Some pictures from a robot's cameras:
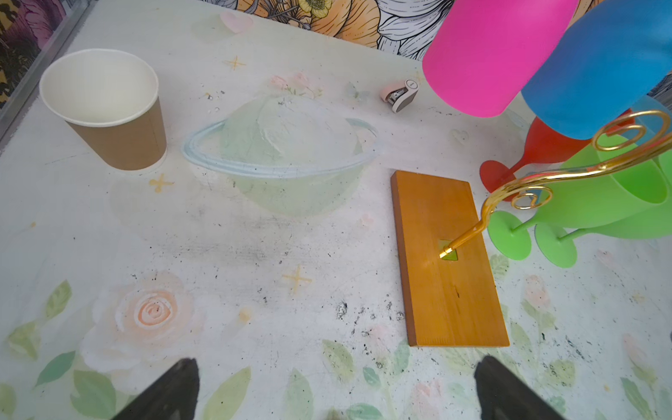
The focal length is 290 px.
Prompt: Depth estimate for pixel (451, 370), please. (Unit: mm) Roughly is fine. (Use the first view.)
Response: 319 millimeters

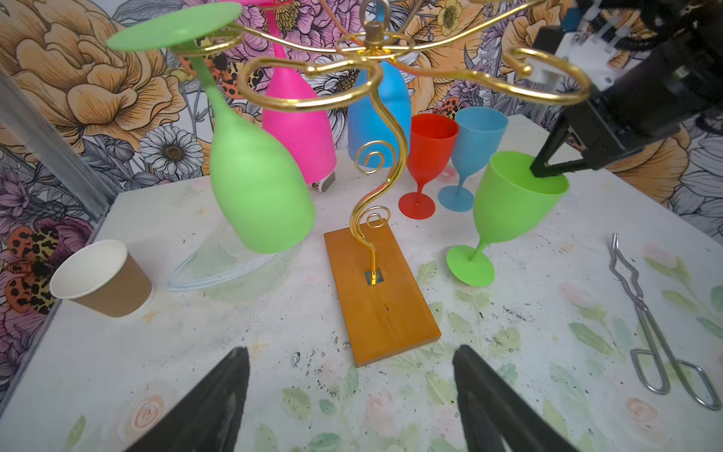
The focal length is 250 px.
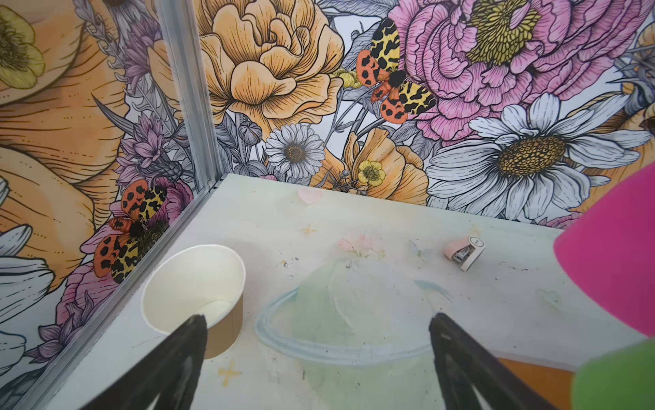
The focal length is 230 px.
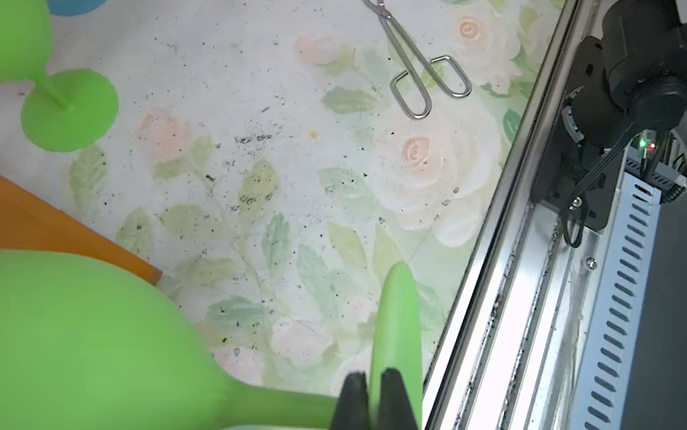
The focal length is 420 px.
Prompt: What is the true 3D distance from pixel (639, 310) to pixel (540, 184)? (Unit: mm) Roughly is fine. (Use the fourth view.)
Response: 127 millimeters

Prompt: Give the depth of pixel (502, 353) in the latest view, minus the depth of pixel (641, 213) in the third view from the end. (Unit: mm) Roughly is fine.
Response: -140 millimeters

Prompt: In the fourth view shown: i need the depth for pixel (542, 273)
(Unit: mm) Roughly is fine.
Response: 368 millimeters

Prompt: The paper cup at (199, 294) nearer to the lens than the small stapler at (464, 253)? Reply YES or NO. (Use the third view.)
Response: YES

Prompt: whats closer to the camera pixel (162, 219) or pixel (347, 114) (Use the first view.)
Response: pixel (162, 219)

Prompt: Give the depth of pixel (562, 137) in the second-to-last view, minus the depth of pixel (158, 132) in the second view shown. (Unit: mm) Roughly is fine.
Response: -157 millimeters

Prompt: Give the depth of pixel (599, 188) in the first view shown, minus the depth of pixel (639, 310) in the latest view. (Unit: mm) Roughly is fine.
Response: -80 millimeters

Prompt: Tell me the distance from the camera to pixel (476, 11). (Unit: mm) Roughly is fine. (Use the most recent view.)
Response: 437 millimeters

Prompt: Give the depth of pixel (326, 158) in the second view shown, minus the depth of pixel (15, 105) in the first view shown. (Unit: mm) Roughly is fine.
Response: -68 millimeters

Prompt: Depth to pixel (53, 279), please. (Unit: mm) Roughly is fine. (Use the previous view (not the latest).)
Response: 258 millimeters

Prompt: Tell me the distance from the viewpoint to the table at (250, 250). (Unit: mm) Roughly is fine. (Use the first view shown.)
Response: 321 millimeters

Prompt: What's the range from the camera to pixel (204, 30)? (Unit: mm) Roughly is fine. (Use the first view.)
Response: 454 millimeters

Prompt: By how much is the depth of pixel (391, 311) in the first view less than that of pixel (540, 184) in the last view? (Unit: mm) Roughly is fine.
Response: 51 millimeters

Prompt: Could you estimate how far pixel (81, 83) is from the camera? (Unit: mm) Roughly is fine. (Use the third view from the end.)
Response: 473 millimeters

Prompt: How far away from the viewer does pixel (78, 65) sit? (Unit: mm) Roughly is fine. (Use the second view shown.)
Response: 456 millimeters

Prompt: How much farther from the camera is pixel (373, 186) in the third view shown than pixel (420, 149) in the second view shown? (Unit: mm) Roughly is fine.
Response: 110 millimeters

